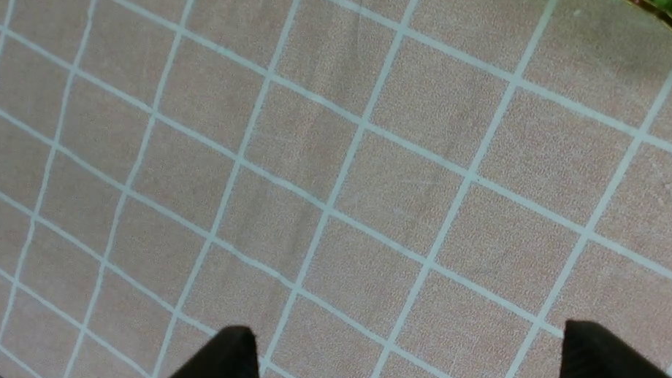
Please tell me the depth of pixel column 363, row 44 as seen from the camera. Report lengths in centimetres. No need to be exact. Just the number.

27

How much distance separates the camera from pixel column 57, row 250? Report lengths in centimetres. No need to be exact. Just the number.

34

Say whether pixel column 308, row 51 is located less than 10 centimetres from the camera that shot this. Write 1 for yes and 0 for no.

0

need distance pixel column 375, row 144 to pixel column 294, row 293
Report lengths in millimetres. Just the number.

75

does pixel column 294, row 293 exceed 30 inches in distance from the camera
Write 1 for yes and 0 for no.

0

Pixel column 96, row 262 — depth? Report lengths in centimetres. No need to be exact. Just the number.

33

